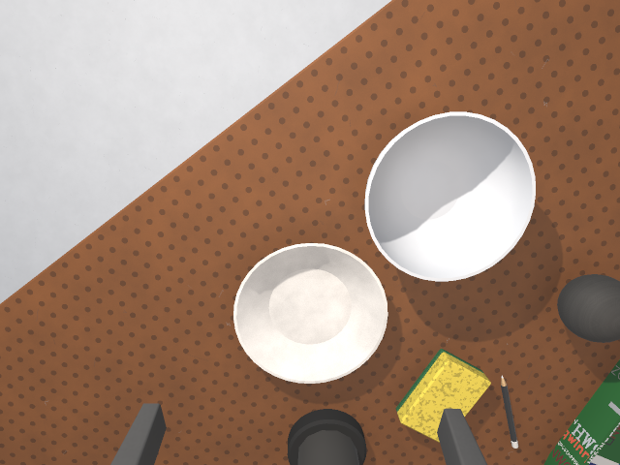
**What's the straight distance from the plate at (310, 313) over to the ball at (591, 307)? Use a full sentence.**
The plate at (310, 313) and the ball at (591, 307) sit about 0.267m from each other.

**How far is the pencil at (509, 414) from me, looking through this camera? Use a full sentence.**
The depth at the pencil at (509, 414) is 0.470m.

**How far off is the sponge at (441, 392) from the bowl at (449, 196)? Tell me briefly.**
Straight-line distance, the bowl at (449, 196) to the sponge at (441, 392): 0.210m.

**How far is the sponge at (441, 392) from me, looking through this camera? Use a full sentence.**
Seen from the camera, the sponge at (441, 392) lies at a depth of 0.439m.

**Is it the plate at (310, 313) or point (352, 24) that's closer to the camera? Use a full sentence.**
Of the plate at (310, 313) and point (352, 24), the camera is closer to the plate at (310, 313).

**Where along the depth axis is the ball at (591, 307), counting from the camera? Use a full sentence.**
The ball at (591, 307) lies at roughly 0.383m from the camera.

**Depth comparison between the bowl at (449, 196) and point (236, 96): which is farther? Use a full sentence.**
Between the bowl at (449, 196) and point (236, 96), the object deeper in the scene is point (236, 96).

